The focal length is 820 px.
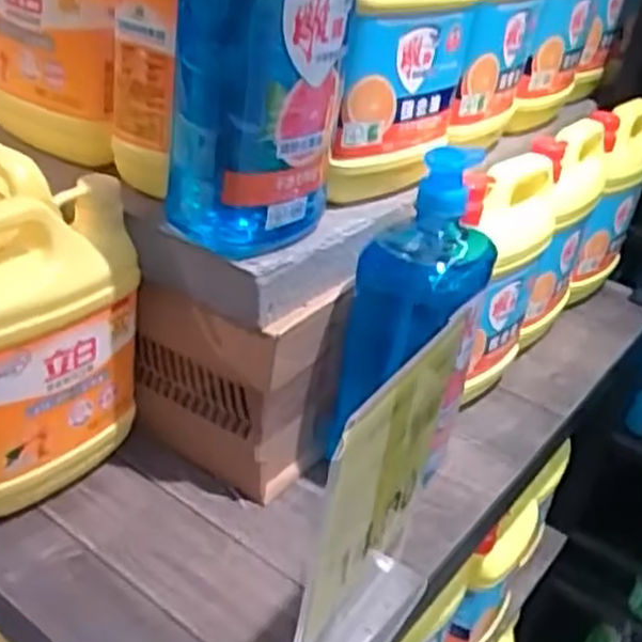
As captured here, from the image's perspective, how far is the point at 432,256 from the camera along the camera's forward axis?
0.580 metres

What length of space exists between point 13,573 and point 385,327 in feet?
1.016

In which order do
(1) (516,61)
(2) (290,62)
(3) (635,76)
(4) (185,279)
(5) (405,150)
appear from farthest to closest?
(3) (635,76) → (1) (516,61) → (5) (405,150) → (4) (185,279) → (2) (290,62)

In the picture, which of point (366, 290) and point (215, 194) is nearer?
point (215, 194)

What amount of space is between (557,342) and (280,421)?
0.428 m

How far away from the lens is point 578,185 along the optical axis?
2.607ft

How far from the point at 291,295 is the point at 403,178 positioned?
15.6 cm

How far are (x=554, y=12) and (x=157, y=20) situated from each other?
15.86 inches

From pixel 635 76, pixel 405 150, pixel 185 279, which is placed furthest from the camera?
pixel 635 76

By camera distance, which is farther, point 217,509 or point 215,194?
point 217,509

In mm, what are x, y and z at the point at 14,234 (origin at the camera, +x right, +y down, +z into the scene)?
(-198, -56, 520)

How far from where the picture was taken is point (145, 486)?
24.91 inches

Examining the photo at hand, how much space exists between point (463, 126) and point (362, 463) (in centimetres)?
40.1

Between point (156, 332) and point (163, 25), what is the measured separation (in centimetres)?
22.2

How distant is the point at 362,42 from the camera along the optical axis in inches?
21.80

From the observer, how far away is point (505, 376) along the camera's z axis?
84.2 centimetres

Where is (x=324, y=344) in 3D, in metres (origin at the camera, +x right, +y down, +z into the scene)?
(0.002, 0.018, 0.630)

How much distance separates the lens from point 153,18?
1.731 feet

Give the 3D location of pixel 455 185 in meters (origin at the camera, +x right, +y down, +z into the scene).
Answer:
(0.092, -0.094, 0.566)

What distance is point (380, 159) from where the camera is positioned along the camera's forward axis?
62.8cm

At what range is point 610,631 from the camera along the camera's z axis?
1.311 metres

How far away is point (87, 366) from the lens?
1.878 ft

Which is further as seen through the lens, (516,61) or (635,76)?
(635,76)
